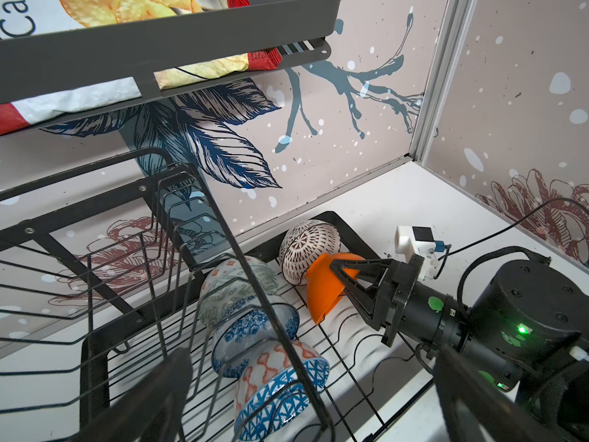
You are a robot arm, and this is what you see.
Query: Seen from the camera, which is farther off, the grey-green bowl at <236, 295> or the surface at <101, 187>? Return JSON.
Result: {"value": "surface at <101, 187>"}
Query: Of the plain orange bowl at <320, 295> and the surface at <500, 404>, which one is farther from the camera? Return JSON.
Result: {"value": "plain orange bowl at <320, 295>"}
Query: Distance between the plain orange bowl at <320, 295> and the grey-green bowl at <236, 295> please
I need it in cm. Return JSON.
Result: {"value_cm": 11.0}
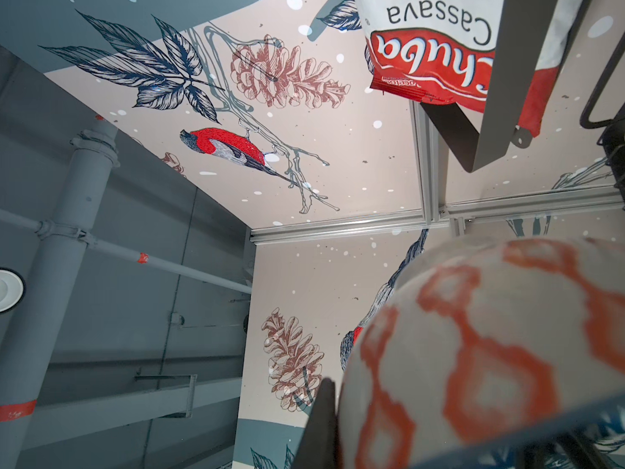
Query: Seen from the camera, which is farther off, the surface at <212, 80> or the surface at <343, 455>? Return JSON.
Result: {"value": "surface at <212, 80>"}
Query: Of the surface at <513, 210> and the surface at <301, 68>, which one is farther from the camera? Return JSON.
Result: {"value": "surface at <513, 210>"}
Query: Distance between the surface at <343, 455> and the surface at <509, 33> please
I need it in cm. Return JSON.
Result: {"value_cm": 21.0}
